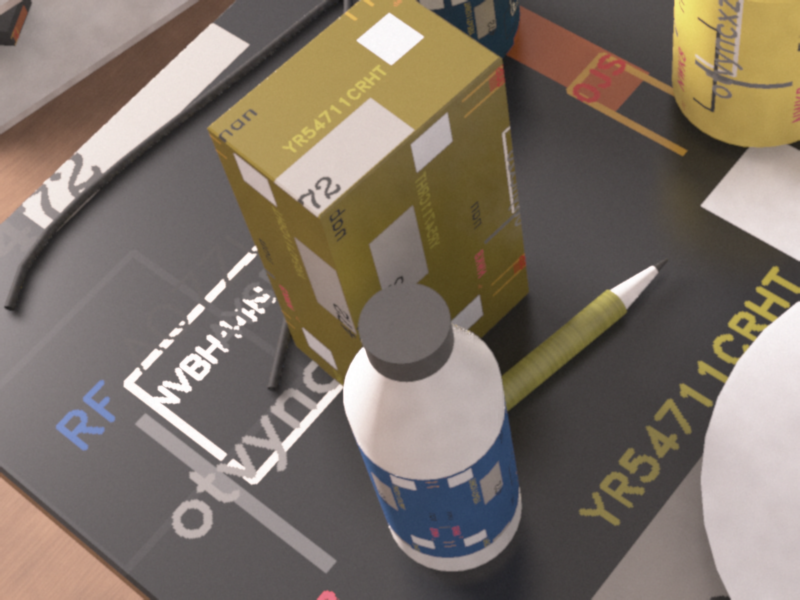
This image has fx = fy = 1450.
Let me know the depth of the box at 379,176. Give it in centimetres. Digits only.
49.8

Depth ordering question: the marker at 573,337 in front of the bottle at 433,430 relative to the camera? Yes or no?
no

What's the spatial distance between the box at 379,176 and the marker at 573,337, in centimetres? Digits only.
15.7

From where this photo was taken, how far away is the surface at 784,483, in centimetres? Digits only.
57.7

Which is farther out, the surface at 590,475 or the surface at 658,12?
surface at 658,12

Give the depth of the surface at 474,427 relative to the camera. Give it in centimetres. Digits only.
49.5

